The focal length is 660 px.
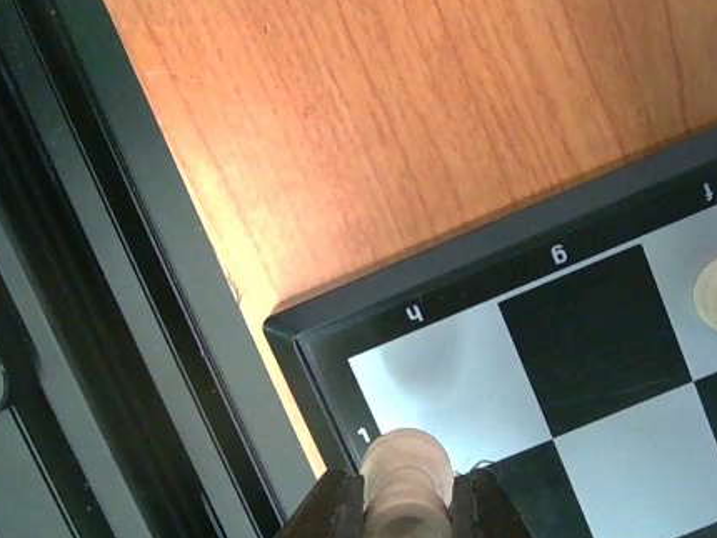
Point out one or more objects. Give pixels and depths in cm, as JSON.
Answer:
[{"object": "board", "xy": [604, 343], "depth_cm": 13.1}]

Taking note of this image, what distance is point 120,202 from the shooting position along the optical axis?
0.18 metres

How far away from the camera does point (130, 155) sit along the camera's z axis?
174 millimetres

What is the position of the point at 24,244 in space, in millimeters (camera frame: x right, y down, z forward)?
(-80, -6, 162)

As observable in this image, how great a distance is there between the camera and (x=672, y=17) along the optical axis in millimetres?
138

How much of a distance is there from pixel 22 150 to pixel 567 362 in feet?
0.47

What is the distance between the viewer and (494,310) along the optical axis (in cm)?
13.2

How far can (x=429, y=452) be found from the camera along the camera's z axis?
0.11 meters

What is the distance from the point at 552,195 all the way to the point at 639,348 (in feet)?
0.12

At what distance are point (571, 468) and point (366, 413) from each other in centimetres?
4.5

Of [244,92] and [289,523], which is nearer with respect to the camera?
[289,523]

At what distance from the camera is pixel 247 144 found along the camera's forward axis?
148 mm

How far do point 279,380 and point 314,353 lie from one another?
13mm

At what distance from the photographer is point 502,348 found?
13.3cm

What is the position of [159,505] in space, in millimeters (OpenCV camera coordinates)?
(-51, 61, 171)

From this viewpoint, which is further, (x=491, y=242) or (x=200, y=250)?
(x=200, y=250)

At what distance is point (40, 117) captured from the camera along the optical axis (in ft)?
0.57

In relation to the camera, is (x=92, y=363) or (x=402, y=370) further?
(x=92, y=363)
